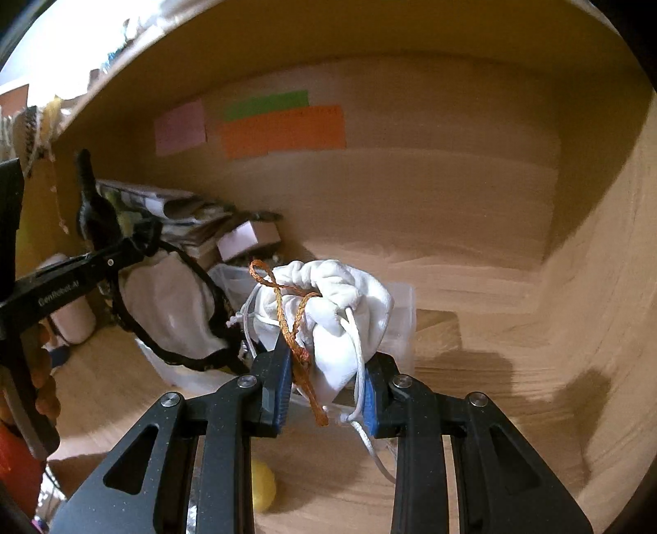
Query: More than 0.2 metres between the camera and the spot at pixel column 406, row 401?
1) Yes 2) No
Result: 2
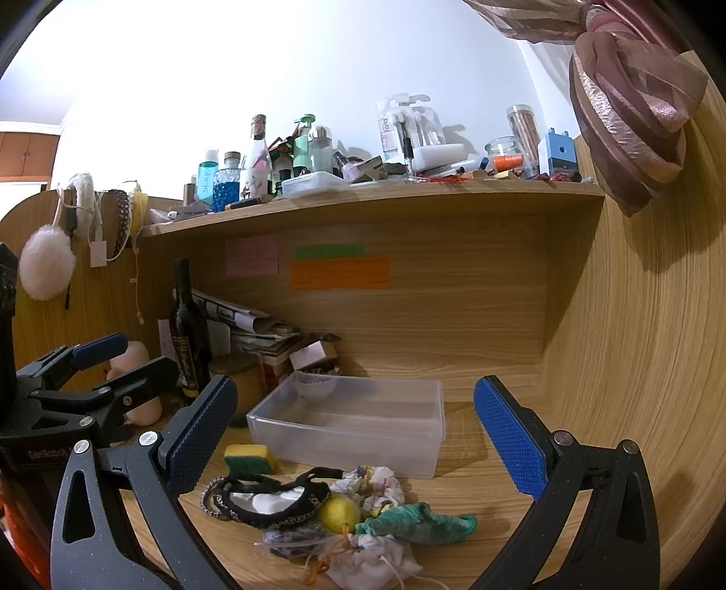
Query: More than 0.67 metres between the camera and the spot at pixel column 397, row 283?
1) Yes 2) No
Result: 2
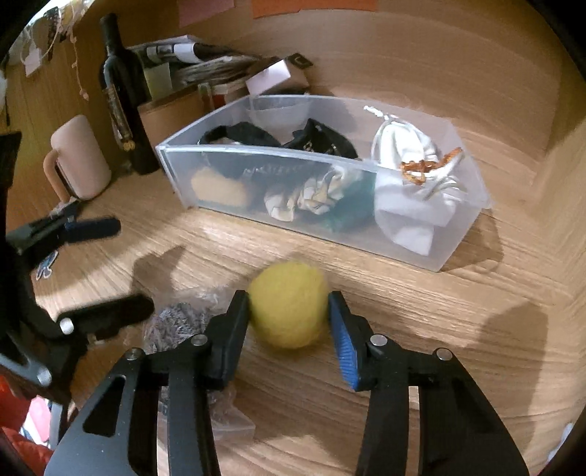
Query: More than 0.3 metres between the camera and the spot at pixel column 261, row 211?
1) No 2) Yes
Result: 1
